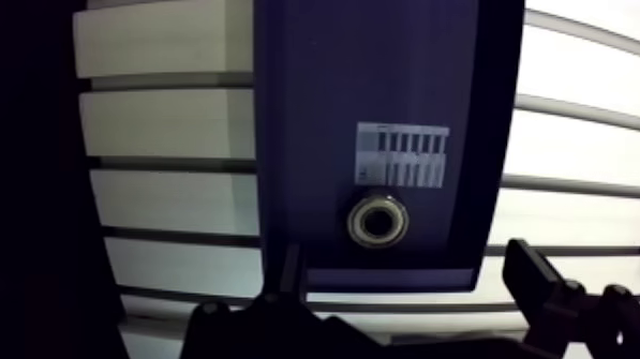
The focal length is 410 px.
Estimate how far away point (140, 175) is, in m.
0.232
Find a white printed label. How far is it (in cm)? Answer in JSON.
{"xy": [403, 151], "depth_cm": 22.0}
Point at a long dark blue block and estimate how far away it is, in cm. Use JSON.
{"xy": [376, 85], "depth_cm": 20.4}
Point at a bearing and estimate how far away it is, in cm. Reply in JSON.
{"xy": [378, 218], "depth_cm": 23.2}
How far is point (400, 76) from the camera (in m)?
0.202
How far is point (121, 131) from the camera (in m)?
0.219
